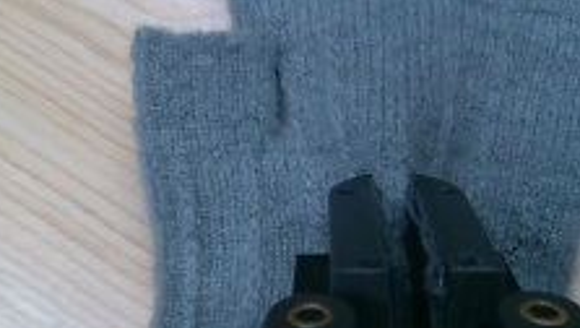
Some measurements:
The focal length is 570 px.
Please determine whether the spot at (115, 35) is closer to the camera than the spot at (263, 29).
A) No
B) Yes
A)
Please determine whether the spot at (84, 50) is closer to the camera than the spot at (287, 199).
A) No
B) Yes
A)
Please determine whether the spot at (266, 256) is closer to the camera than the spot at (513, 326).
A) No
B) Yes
A)
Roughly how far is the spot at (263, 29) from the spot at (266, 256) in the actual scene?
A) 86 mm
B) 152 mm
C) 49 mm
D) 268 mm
C)
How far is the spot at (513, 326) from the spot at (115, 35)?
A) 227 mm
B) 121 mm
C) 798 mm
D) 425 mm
B)
